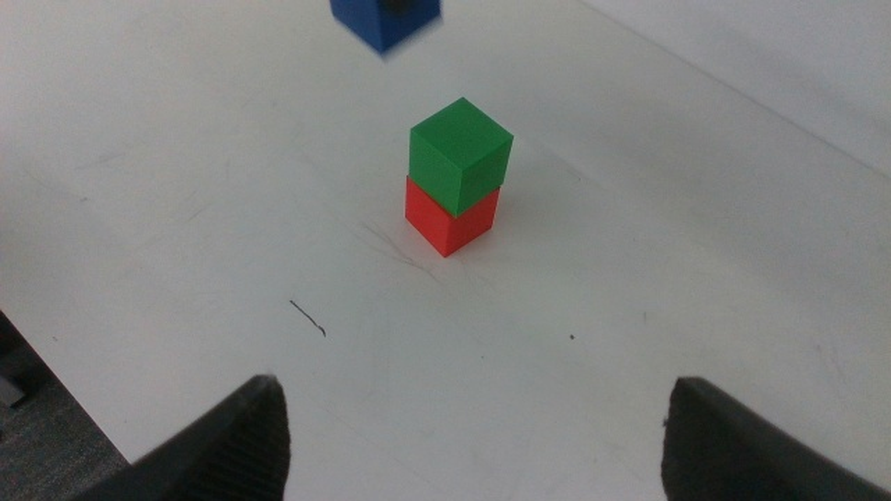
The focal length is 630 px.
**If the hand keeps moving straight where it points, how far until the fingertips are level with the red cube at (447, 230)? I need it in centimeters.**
Close to 33.4 cm.

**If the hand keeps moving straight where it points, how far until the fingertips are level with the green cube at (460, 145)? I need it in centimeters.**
Close to 30.7 cm.

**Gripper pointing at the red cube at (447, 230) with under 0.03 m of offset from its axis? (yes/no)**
no

